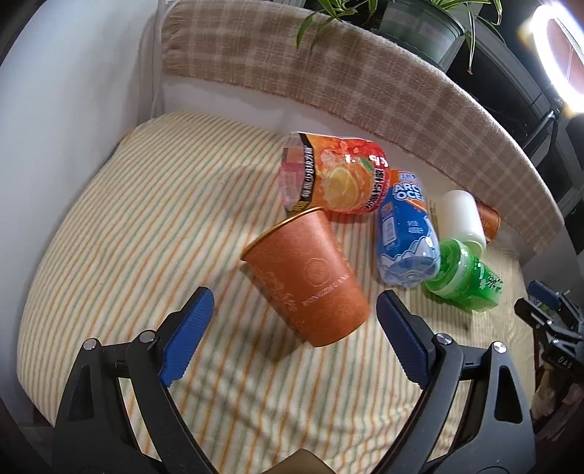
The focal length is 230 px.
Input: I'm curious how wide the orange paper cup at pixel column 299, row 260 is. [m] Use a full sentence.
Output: In reality, the orange paper cup at pixel column 299, row 260 is 0.055 meters wide.
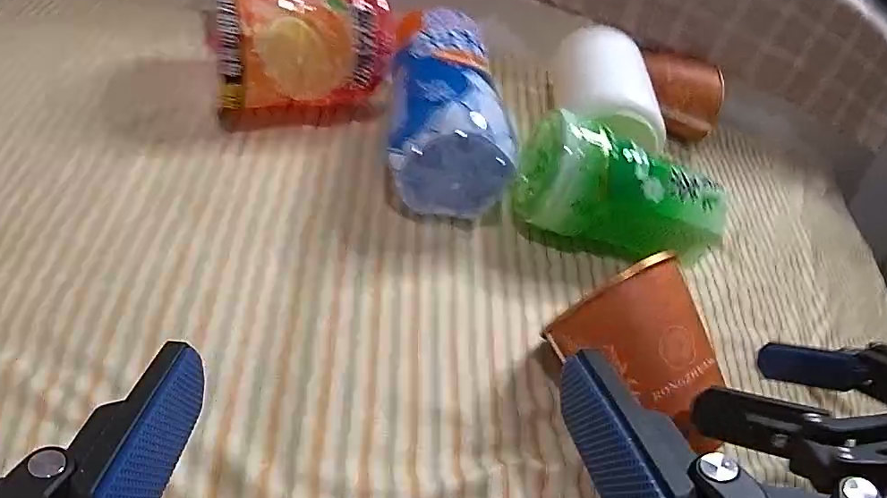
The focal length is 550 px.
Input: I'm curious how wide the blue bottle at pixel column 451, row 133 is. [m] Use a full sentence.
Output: In reality, the blue bottle at pixel column 451, row 133 is 0.057 meters wide.
